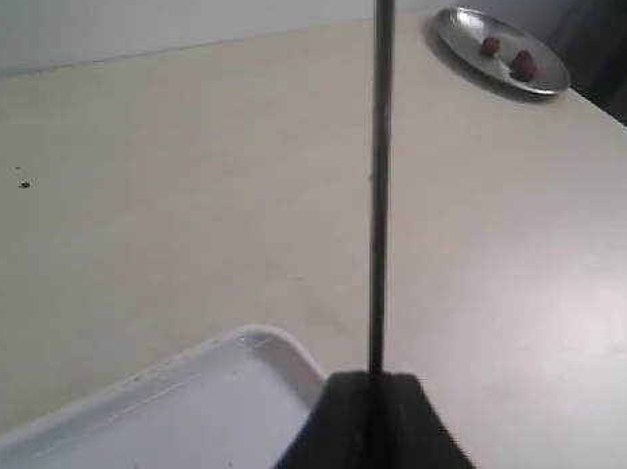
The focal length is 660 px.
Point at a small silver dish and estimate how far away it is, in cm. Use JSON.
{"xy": [464, 28], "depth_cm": 91.0}
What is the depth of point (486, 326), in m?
0.489
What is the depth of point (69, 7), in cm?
49.3
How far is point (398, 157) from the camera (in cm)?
61.4
